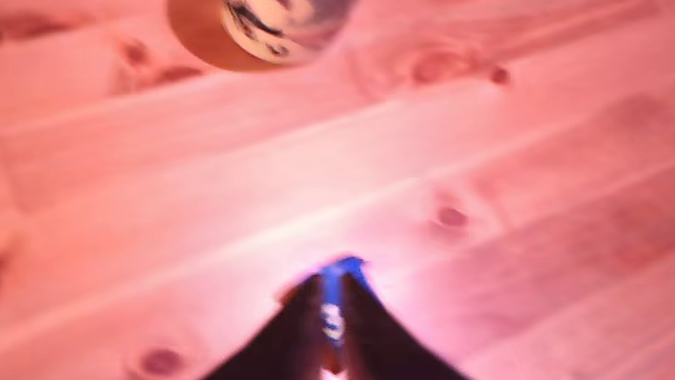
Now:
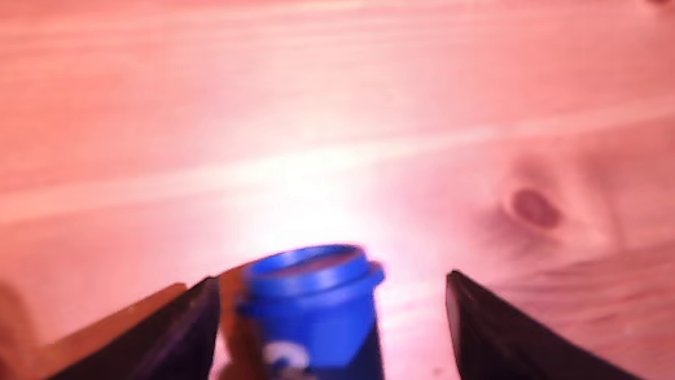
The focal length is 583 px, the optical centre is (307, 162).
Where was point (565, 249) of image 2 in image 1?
[475, 236]
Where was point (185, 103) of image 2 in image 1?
[240, 201]
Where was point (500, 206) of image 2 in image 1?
[430, 220]
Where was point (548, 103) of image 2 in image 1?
[445, 156]
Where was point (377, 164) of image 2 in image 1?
[353, 211]
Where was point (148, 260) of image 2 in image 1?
[239, 288]
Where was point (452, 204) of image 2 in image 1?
[401, 225]
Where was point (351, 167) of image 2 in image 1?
[338, 216]
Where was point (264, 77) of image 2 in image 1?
[279, 177]
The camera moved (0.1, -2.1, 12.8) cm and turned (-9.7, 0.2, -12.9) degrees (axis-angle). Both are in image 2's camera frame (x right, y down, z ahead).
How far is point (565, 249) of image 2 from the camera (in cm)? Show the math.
Same point in image 1: (475, 236)
Lens distortion: small
Without the rotation = (475, 236) rotated by (9.7, -0.2, 12.9) degrees = (461, 173)
Disparity in x = 461 - 565 = -104 px
Pixels from centre = 461 - 307 = 154 px
Depth = (focal length * move right - pixels from centre * move ahead) / disparity = (583 * 0.1 - 154 * 12.8) / (-104) = (58.3 - 1971.2) / (-104) = -1912.9 / (-104) = 18.4 cm
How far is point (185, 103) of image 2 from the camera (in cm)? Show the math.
Same point in image 1: (240, 201)
Lens distortion: small
Without the rotation = (240, 201) rotated by (9.7, -0.2, 12.9) degrees = (242, 87)
Disparity in x = 242 - 185 = 57 px
Pixels from centre = 242 - 307 = -65 px
Depth = (focal length * move right - pixels from centre * move ahead) / disparity = (583 * 0.1 - (-65) * 12.8) / 57 = (58.3 - (-832)) / 57 = 890.3 / 57 = 15.6 cm
